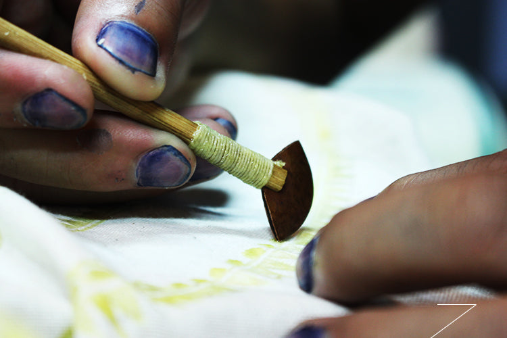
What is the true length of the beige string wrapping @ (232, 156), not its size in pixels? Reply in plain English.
The actual length of the beige string wrapping @ (232, 156) is close to 0.7 in.
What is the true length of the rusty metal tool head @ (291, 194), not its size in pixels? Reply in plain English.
The actual length of the rusty metal tool head @ (291, 194) is close to 0.8 in.
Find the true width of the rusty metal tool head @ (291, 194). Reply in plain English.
To fit around the rusty metal tool head @ (291, 194), the fingers should spread 0.4 in.
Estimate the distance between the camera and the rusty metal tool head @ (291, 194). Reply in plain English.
From the lens, the rusty metal tool head @ (291, 194) is about 5.7 in away.
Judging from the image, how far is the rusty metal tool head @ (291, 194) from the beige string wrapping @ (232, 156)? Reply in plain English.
The distance of the rusty metal tool head @ (291, 194) from the beige string wrapping @ (232, 156) is about 0.6 in.
